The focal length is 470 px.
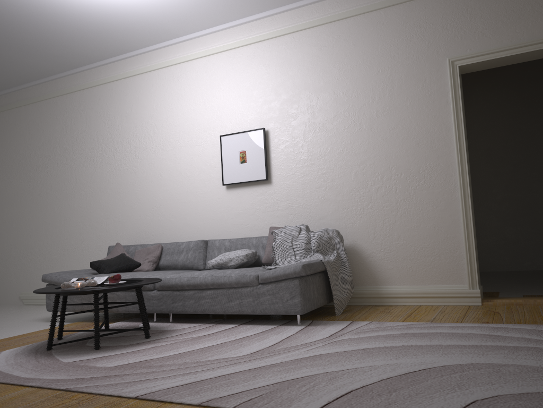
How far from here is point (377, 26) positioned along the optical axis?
15.3 feet

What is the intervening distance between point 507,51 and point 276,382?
3507 millimetres

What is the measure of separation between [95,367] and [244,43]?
12.5 feet

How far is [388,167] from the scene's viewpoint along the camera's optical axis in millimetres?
4574

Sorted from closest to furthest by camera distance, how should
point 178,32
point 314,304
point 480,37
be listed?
point 314,304 → point 480,37 → point 178,32

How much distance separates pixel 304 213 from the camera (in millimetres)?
4946

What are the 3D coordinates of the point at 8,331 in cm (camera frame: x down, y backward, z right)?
(122, -451, -271)

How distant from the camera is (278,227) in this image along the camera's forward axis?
182 inches

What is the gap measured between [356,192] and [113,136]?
11.1 feet

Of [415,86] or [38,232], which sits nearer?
[415,86]

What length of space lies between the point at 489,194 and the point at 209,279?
5047 mm

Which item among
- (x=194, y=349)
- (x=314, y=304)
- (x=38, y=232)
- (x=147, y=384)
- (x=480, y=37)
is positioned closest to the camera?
(x=147, y=384)

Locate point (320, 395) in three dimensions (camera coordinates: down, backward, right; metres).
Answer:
(0.84, -2.07, 0.13)

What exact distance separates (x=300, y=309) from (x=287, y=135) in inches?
82.2

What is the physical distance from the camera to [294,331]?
3522 millimetres

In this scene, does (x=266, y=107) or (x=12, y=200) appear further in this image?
(x=12, y=200)

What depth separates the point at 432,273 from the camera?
14.3ft

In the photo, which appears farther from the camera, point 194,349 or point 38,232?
point 38,232

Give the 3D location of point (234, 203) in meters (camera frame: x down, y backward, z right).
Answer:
(-0.01, -5.33, -0.64)

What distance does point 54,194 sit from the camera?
6.61 metres

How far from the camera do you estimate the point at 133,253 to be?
5.48 m

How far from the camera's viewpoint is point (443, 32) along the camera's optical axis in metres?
4.40

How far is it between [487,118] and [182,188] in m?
4.83
